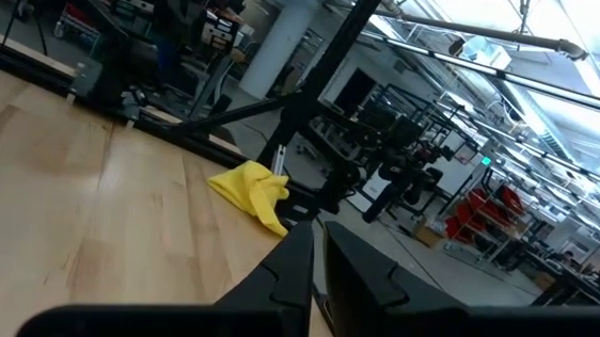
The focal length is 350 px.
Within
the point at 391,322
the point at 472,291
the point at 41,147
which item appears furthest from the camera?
the point at 472,291

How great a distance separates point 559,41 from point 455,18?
1.535 m

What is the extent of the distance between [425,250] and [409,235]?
0.380 meters

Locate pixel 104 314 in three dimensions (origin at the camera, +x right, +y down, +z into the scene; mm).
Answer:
(-20, 15, 33)

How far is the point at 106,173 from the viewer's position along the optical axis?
49.4 cm

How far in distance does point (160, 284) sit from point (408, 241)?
447.9cm

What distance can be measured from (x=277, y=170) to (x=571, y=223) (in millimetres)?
5414

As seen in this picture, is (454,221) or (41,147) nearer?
(41,147)

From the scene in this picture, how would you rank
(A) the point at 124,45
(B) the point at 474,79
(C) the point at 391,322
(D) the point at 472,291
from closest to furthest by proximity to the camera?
(C) the point at 391,322 → (A) the point at 124,45 → (D) the point at 472,291 → (B) the point at 474,79

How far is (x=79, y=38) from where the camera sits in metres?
3.497

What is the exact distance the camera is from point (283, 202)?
2.698ft

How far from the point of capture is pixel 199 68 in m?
2.673

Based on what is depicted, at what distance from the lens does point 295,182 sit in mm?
911

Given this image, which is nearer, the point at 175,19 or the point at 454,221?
the point at 175,19

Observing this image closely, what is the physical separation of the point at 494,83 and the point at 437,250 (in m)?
2.468

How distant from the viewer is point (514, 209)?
16.101 ft

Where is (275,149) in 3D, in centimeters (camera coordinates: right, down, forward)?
(-5.8, -4.4, 82.8)

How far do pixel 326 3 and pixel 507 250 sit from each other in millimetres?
4437

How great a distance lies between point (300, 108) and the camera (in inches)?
31.90

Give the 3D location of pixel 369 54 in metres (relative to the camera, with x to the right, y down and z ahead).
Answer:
(0.995, -1.619, 5.005)

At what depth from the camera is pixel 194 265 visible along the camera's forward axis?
0.440m

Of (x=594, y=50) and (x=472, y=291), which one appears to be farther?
(x=472, y=291)

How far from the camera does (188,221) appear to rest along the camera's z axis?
519 millimetres
